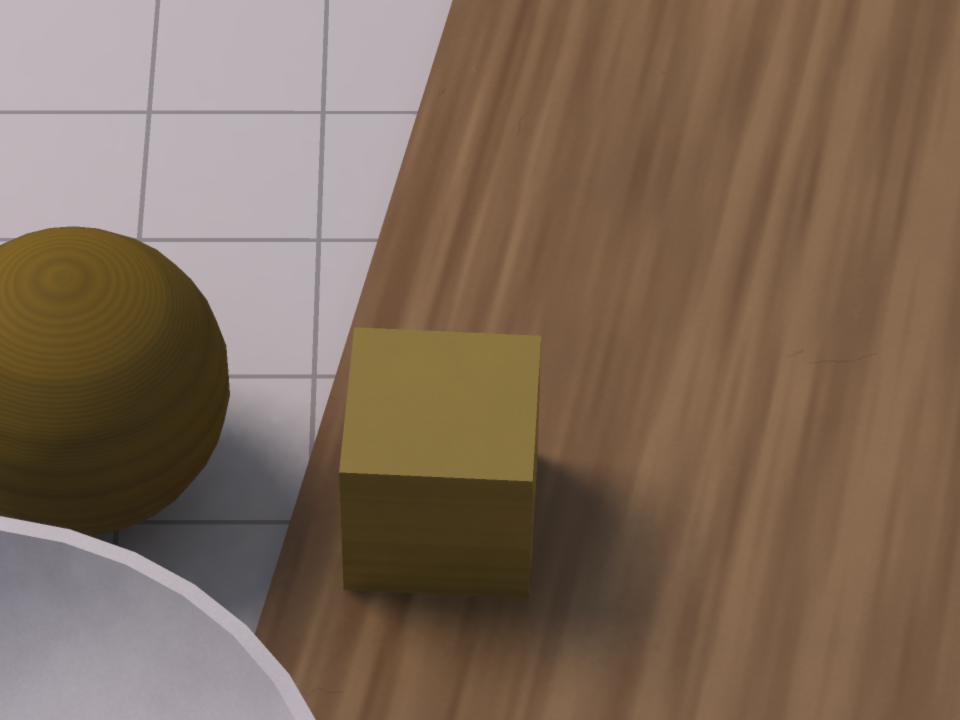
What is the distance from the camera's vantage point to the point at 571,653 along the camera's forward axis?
2.122 ft

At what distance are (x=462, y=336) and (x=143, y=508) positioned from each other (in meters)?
0.066

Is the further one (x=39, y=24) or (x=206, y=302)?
(x=39, y=24)

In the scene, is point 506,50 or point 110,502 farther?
point 506,50

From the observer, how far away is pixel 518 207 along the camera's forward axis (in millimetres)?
719

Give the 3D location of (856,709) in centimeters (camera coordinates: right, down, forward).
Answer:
(6.7, 6.2, 63.9)

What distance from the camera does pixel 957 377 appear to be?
0.690m

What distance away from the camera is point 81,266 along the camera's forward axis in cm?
63.5

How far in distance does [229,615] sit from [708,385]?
0.416ft

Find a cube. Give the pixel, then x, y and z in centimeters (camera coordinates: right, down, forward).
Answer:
(440,462), at (-0.7, 1.8, 63.2)

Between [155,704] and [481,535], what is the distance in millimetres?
68

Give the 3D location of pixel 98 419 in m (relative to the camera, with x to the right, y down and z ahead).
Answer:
(-0.067, 0.010, 0.627)

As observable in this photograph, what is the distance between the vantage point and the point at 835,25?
0.754 meters

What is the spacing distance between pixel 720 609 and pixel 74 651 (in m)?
0.119

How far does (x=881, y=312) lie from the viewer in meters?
0.701

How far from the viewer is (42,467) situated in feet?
2.067

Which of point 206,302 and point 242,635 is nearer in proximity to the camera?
point 242,635

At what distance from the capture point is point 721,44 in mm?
750
